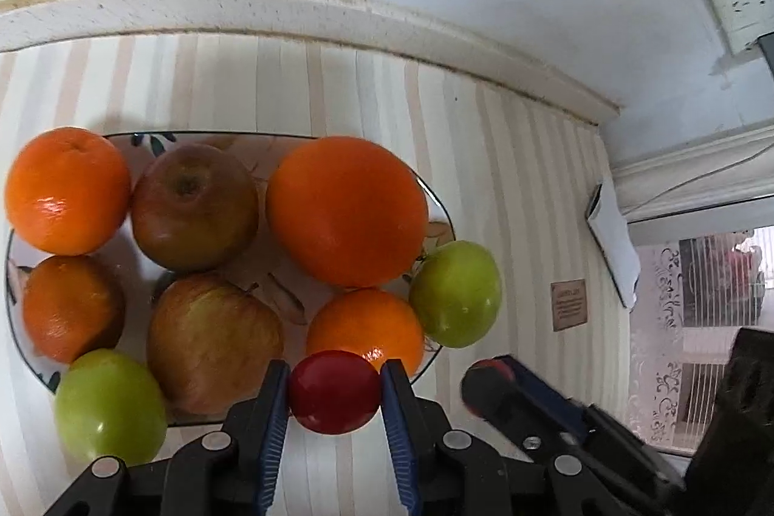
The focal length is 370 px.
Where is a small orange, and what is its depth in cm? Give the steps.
Location: (365, 328)
Opposite edges: (315, 316), (425, 340)
Size in pixels = √((425 - 315)² + (340 - 316)²) = 113 px
Real size ≈ 5.9 cm
Distance = focal length × real size / size in pixels = 370 × 5.9 / 113 = 19.3 cm
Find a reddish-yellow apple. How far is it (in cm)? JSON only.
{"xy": [215, 346], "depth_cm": 14.8}
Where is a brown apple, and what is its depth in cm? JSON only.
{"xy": [195, 206], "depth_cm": 15.2}
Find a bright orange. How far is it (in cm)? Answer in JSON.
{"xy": [68, 191], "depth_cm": 12.3}
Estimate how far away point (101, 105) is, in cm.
19.2
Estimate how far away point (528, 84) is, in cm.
32.5
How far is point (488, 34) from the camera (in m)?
0.26
